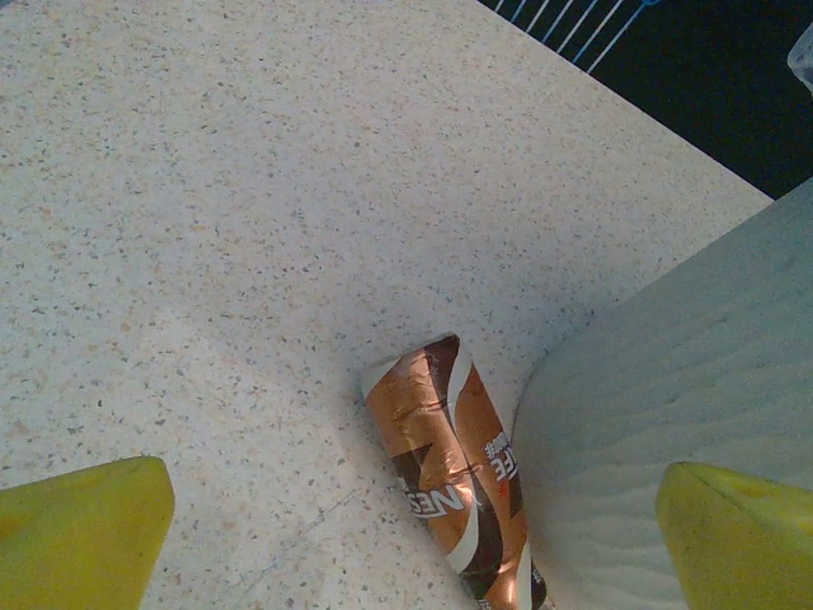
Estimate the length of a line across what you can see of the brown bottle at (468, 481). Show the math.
Real size ≈ 5.5 cm
Edges: (410, 507), (514, 462)
Size in pixels = √((514 − 410)² + (507 − 462)²) = 113 px
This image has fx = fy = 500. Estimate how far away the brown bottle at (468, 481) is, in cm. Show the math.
Distance = focal length × real size / size in pixels = 500 × 5.5 / 113 = 24.3 cm
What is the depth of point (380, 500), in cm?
26.1
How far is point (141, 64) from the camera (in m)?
0.316
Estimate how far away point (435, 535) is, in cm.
23.5
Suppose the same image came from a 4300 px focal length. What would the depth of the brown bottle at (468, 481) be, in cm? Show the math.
Distance = focal length × real size / size in pixels = 4300 × 5.5 / 113 = 209.3 cm
